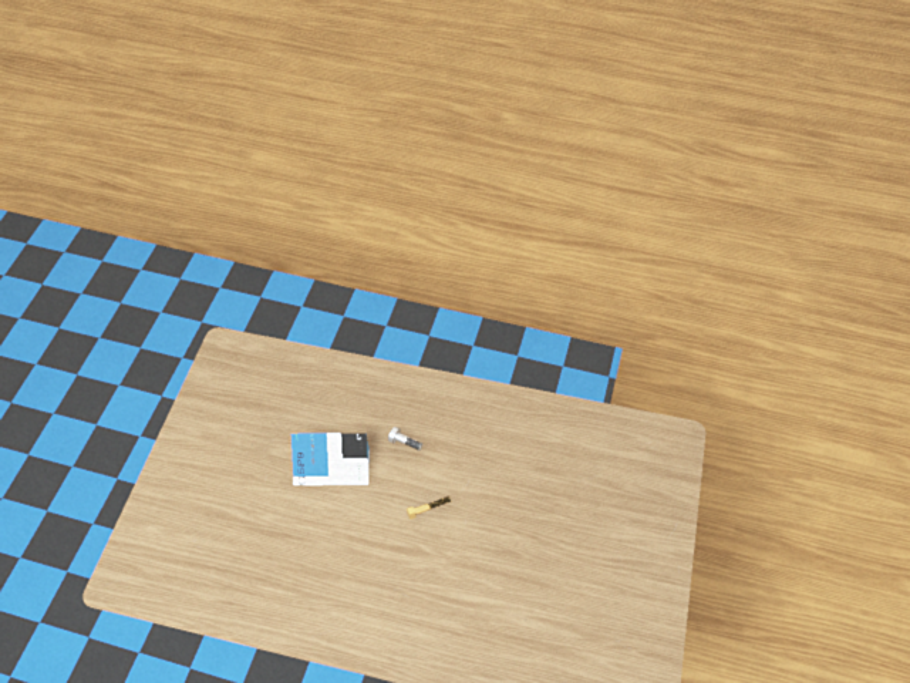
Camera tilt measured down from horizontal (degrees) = 55
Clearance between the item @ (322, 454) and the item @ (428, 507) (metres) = 0.06
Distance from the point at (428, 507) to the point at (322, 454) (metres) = 0.13
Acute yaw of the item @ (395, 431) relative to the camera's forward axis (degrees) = 62
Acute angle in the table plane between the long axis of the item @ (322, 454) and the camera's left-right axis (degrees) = 0
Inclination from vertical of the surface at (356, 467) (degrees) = 42
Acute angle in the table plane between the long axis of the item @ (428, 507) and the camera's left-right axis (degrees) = 21
